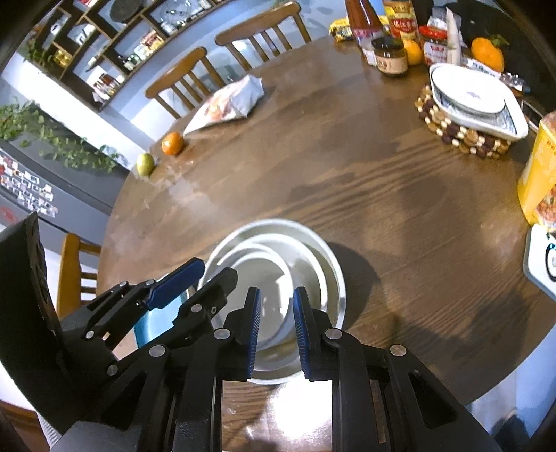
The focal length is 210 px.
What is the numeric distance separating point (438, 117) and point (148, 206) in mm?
589

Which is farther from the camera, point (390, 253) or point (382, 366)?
point (390, 253)

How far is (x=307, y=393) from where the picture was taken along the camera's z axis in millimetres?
171

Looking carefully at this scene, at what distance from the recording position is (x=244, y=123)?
0.387 metres

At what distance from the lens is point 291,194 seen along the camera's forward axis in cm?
26.7

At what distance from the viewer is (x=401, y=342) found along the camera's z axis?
0.153 m

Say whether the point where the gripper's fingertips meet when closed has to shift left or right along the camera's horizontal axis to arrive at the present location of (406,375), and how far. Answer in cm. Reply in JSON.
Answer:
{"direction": "right", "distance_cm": 4.2}

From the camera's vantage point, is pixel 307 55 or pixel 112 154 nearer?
pixel 307 55

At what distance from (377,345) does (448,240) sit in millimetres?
123

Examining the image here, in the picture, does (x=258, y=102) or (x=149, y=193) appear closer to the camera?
(x=258, y=102)

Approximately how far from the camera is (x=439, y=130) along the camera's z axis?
0.627 feet

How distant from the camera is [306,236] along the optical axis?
17.1cm

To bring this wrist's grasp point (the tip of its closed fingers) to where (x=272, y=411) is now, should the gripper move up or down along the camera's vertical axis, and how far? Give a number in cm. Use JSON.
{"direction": "down", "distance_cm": 15.3}

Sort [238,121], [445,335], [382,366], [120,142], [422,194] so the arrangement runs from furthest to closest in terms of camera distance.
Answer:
[120,142]
[238,121]
[422,194]
[445,335]
[382,366]

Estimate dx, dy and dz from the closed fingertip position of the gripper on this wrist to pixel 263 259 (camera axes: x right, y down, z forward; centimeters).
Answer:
(-1.1, -1.9, 4.1)

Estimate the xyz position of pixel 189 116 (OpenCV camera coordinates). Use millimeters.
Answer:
(-271, -379, 555)

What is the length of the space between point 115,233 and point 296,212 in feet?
1.912

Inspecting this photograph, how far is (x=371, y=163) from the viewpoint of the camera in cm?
23.1

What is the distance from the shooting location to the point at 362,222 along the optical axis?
212 mm

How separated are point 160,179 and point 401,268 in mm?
542

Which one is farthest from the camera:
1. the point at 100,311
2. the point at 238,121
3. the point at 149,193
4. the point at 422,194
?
the point at 149,193

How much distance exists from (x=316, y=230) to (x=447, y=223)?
14.8 cm

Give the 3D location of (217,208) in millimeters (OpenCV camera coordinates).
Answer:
(-91, -45, 322)

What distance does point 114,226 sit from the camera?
555 mm

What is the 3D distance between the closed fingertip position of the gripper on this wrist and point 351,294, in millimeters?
97

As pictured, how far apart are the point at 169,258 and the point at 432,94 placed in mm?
488

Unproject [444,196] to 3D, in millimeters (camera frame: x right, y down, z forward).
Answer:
(182, -44, 175)
